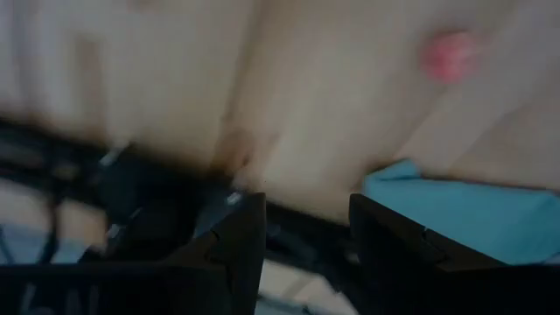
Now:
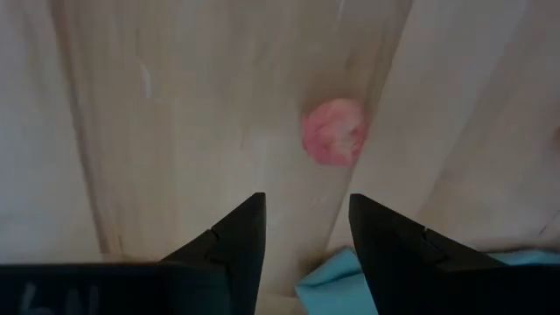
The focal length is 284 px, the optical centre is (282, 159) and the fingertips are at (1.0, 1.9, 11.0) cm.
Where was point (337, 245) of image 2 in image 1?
[403, 156]
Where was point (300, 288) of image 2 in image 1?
[367, 181]
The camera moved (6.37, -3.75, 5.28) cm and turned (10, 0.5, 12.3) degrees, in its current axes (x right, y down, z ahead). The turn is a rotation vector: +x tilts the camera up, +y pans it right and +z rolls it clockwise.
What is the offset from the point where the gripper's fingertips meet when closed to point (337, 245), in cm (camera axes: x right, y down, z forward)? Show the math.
Same point in image 1: (403, 156)
Lens distortion: small
Corrected for the turn = (403, 156) rotated by (-10, -0.5, -12.3) degrees = (403, 180)
Parallax in x = 403 − 337 = 66 px
Pixels from centre = 403 − 282 = 121 px
Depth = (focal length × move right − pixels from centre × move ahead) ÷ parallax = (284 × 6.37 − 121 × 5.28) ÷ 66 = (1809.08 − 638.88) ÷ 66 = 1170.2 ÷ 66 = 17.7 cm
Right of the camera = (x − centre x) × depth ÷ focal length = (337 − 282) × 17.7 ÷ 284 = 3.4 cm
Down from the camera = (y − centre y) × depth ÷ focal length = (245 − 159) × 17.7 ÷ 284 = 5.4 cm
From the fingertips = (right, down, depth) − fingertips = (3.4, 5.4, 17.7) − (1.0, 1.9, 11.0) = (2.4, 3.5, 6.7) cm
Between the fingers? no
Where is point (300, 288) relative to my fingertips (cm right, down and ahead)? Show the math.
Same point in image 1: (367, 181)
Lens distortion: small
Corrected for the turn = (367, 181) rotated by (-10, -0.5, -12.3) degrees = (374, 212)
Parallax in y = 212 − 288 = -76 px
Pixels from centre = 212 − 159 = 53 px
Depth = (focal length × move down − pixels from centre × move ahead) ÷ parallax = (284 × (-3.75) − 53 × 5.28) ÷ (-76) = (-1065 − 279.84) ÷ (-76) = -1344.84 ÷ (-76) = 17.7 cm
Right of the camera = (x − centre x) × depth ÷ focal length = (300 − 282) × 17.7 ÷ 284 = 1.1 cm
Down from the camera = (y − centre y) × depth ÷ focal length = (288 − 159) × 17.7 ÷ 284 = 8.0 cm
From the fingertips = (right, down, depth) − fingertips = (1.1, 8.0, 17.7) − (1.0, 1.9, 11.0) = (0.1, 6.1, 6.7) cm
Between the fingers? no
